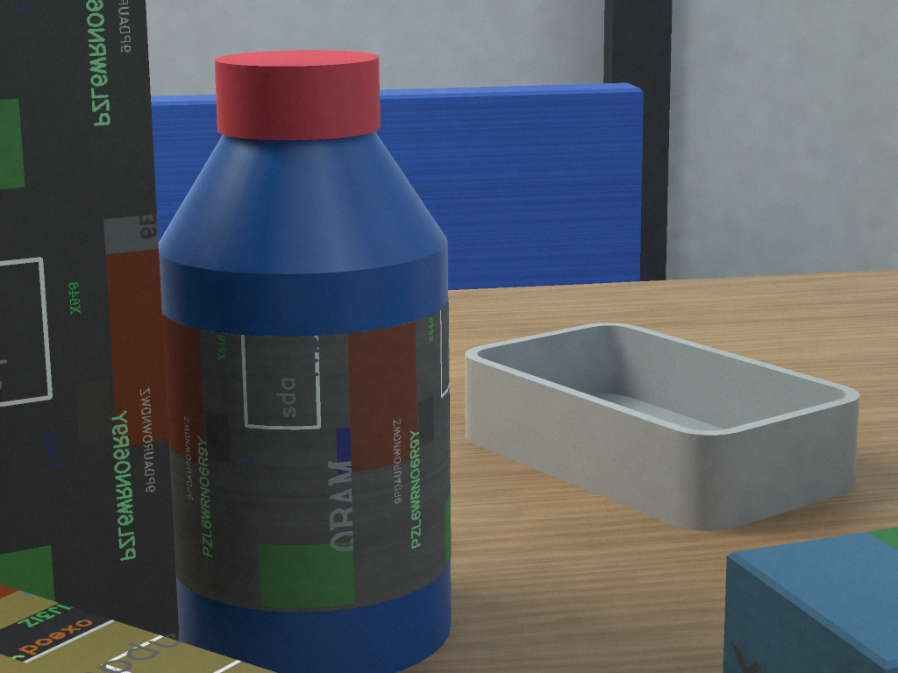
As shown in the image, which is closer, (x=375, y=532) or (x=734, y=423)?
(x=375, y=532)

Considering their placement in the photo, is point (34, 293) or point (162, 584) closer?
point (34, 293)

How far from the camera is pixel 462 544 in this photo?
389 mm

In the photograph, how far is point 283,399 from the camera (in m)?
0.307

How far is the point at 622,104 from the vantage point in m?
2.063

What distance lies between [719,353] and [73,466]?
0.760ft

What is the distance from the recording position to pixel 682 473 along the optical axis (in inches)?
15.52

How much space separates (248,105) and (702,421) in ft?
0.651

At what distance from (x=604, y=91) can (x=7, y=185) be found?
1844mm

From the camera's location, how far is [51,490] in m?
0.263

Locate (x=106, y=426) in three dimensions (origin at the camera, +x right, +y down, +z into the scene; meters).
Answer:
(-0.052, 0.014, 0.265)

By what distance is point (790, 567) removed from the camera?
27.4 cm

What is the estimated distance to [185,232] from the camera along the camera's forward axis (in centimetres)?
31.3

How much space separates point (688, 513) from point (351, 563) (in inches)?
4.23

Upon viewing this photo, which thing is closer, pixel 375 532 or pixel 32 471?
pixel 32 471

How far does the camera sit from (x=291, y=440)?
308 millimetres

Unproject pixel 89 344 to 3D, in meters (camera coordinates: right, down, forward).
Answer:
(-0.054, 0.001, 0.261)

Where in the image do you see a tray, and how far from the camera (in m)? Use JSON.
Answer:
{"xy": [656, 449], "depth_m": 0.400}
